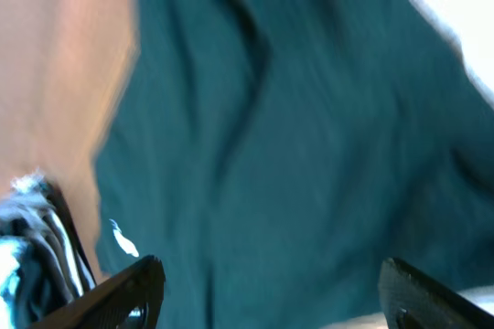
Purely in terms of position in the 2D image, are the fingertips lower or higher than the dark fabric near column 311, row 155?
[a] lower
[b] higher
[a]
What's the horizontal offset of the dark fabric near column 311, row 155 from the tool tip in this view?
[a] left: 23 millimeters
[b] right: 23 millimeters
[b]
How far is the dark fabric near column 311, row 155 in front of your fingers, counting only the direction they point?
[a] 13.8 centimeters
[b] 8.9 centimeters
[b]
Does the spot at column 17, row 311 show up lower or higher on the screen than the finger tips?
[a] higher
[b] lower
[b]
